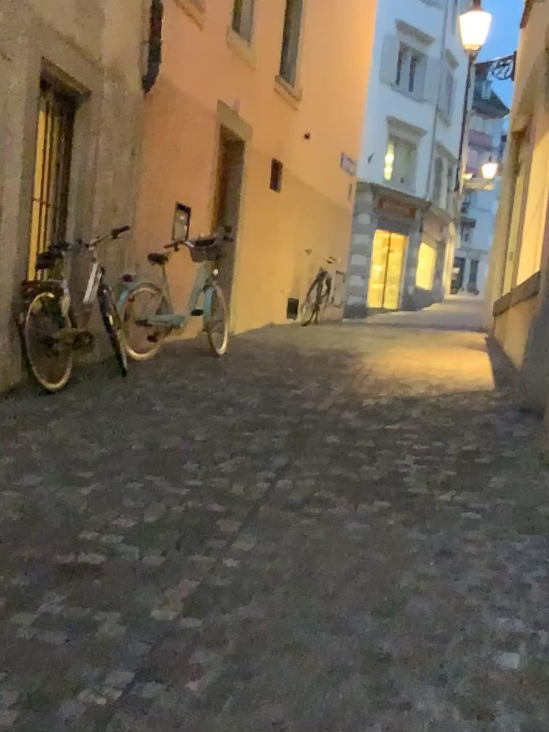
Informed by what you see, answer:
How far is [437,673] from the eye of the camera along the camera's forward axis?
2.97 meters

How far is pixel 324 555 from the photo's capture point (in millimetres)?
4004

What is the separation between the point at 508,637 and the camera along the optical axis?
3261 mm

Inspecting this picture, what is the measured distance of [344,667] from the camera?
9.79 ft

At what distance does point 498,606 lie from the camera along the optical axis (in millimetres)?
3541

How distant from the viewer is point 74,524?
4.17 m
